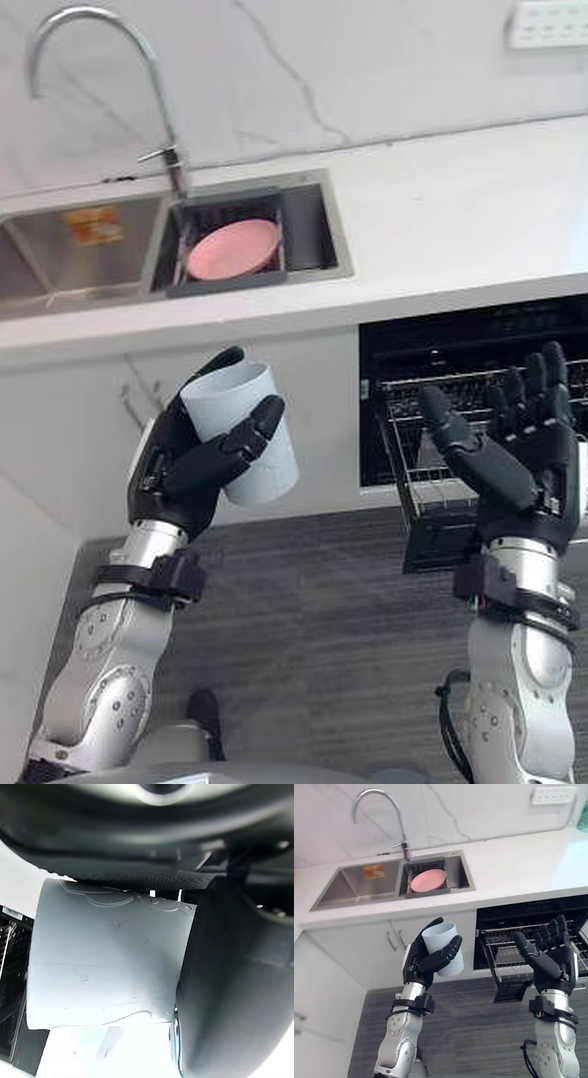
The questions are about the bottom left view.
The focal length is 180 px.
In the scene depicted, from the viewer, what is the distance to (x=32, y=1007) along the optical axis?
0.220ft

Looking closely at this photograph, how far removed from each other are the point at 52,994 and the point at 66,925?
0.087ft

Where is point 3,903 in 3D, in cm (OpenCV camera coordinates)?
(-39.0, -7.5, 48.9)

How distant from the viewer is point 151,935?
0.253 feet

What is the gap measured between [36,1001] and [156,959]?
49 millimetres

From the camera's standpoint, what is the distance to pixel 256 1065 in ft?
0.191

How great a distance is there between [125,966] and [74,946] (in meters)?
0.021

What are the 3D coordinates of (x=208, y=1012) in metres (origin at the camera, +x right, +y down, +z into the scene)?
(0.018, 0.024, 0.054)

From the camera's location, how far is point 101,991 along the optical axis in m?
0.070

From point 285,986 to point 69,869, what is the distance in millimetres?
71

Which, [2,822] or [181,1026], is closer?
[2,822]

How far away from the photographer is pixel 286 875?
1.72 inches

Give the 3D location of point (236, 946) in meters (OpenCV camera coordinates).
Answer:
(0.021, 0.004, 0.044)

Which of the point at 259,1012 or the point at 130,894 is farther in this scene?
the point at 130,894

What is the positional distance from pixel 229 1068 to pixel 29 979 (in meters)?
0.077

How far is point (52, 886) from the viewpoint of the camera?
0.077m

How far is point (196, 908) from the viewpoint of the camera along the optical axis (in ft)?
0.200

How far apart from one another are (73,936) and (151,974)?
3.5 centimetres

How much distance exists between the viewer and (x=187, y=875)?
0.064m

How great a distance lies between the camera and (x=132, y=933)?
0.247 ft
